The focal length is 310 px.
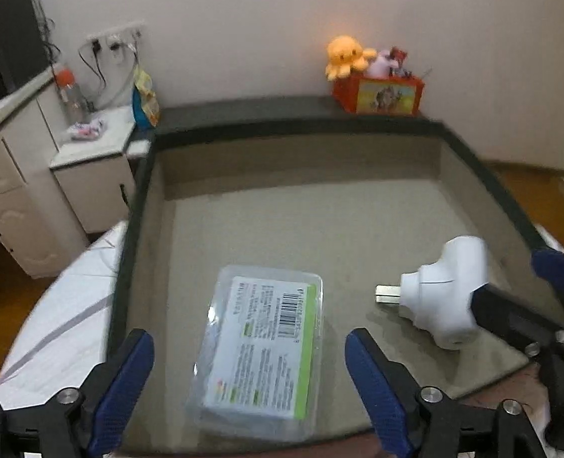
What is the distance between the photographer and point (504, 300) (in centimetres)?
10.8

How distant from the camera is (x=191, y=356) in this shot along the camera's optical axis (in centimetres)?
16.0

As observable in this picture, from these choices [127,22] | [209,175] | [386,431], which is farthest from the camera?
[127,22]

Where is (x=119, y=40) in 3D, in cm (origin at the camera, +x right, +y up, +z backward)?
(-58.4, 73.4, -89.0)

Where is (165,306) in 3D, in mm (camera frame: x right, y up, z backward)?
(-73, -48, -180)

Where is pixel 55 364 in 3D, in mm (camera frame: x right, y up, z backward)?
(-144, -87, -145)

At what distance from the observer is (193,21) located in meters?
0.922

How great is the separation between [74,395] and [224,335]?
0.085m

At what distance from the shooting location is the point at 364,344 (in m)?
0.101

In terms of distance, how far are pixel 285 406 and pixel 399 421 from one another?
0.066m

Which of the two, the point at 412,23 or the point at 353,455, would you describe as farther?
the point at 412,23

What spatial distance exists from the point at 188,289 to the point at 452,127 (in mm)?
1694

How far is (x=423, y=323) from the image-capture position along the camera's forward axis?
0.158 m

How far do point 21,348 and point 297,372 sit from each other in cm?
19.4

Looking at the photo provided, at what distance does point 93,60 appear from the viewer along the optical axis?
35.76 inches

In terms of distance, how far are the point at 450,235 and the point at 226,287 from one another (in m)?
0.193

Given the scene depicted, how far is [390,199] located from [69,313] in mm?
274

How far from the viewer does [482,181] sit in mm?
224

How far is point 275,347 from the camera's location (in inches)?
5.34

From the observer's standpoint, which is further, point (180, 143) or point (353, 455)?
point (180, 143)

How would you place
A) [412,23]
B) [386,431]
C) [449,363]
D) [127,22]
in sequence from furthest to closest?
[412,23]
[127,22]
[449,363]
[386,431]

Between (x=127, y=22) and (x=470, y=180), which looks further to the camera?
(x=127, y=22)

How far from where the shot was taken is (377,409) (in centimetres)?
7.7
